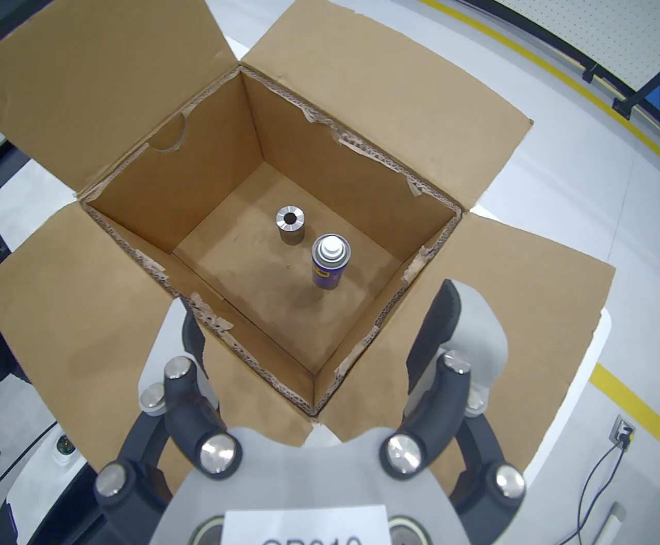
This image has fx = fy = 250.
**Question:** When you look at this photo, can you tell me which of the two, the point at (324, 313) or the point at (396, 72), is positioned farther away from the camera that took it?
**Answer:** point at (324, 313)

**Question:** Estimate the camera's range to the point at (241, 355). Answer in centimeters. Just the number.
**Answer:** 20.0

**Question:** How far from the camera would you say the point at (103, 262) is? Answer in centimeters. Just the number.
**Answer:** 20.4

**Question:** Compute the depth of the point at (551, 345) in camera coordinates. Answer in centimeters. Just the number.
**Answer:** 19.1

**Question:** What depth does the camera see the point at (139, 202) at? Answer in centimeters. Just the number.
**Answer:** 28.5

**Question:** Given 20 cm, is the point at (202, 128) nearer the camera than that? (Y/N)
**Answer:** N

